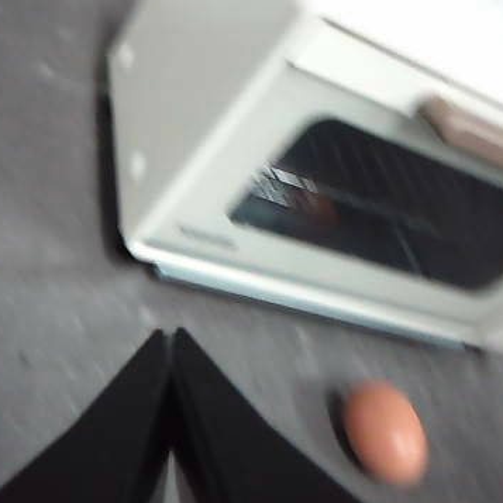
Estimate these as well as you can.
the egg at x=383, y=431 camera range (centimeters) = 38
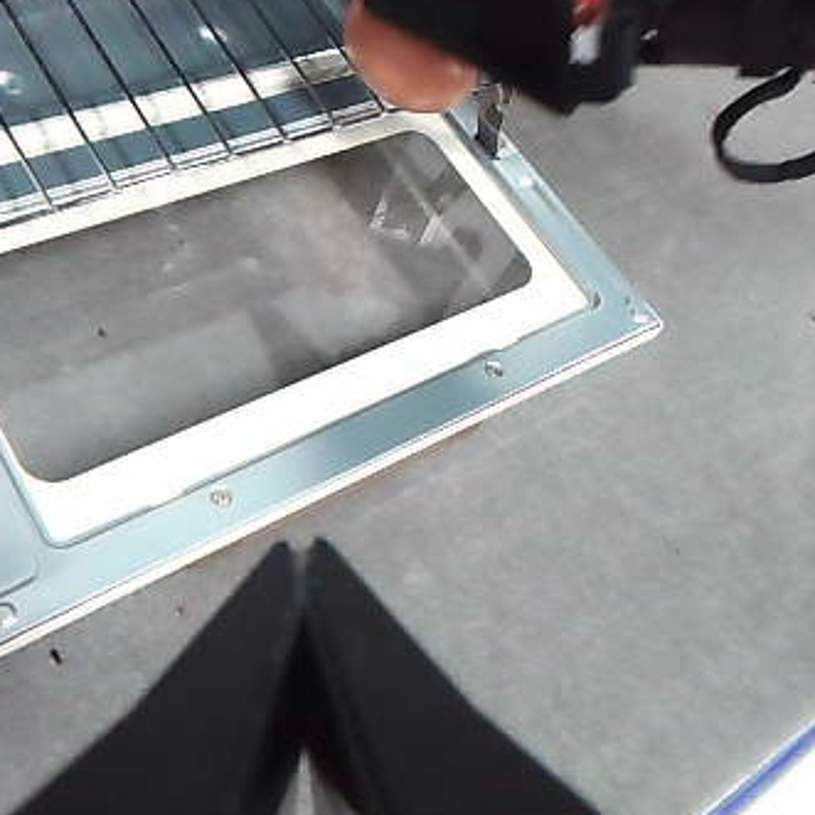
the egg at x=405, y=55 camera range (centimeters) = 39
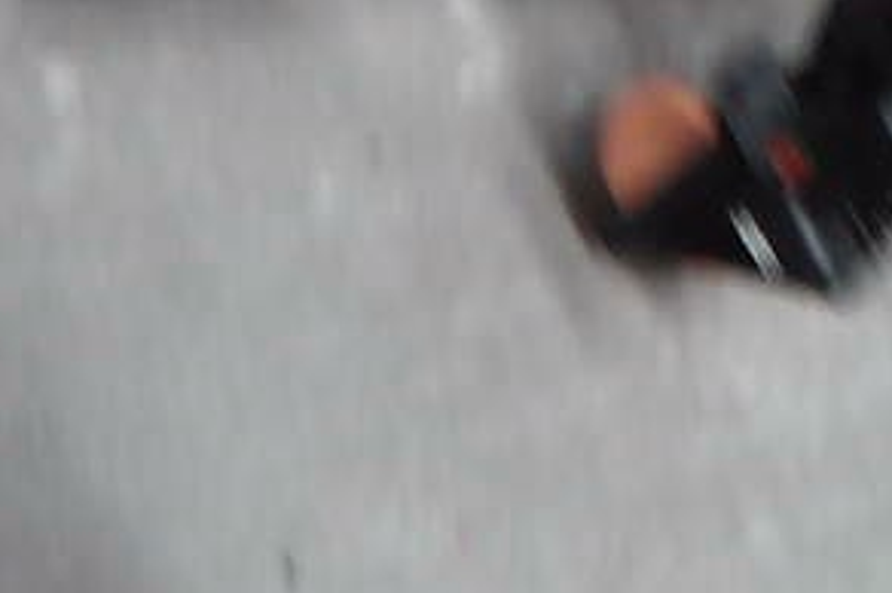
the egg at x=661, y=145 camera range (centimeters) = 38
